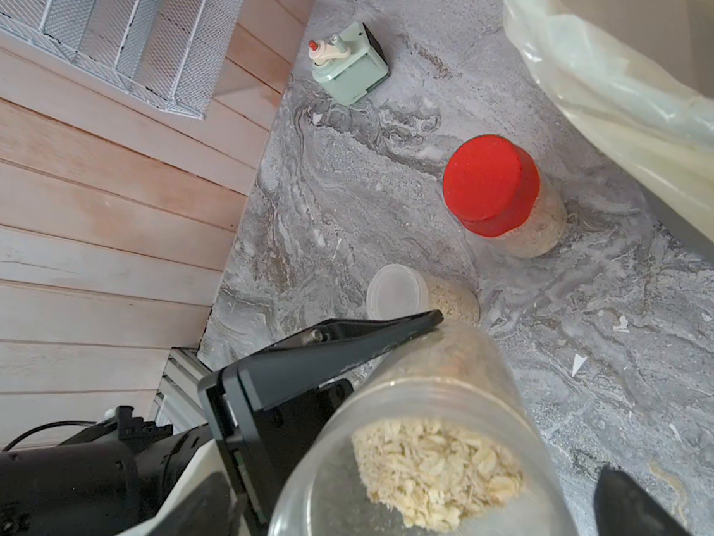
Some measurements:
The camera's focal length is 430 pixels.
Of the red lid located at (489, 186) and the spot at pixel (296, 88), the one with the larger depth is the spot at pixel (296, 88).
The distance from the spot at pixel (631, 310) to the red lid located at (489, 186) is 168 mm.
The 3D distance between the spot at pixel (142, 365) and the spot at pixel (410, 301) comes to 595 mm.
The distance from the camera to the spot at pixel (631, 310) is 333 mm.
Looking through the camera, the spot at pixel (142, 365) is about 775 mm away.
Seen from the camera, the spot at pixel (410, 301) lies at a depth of 346 mm.
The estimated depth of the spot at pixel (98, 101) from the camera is 628 mm.
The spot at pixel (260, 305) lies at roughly 659 mm from the camera.
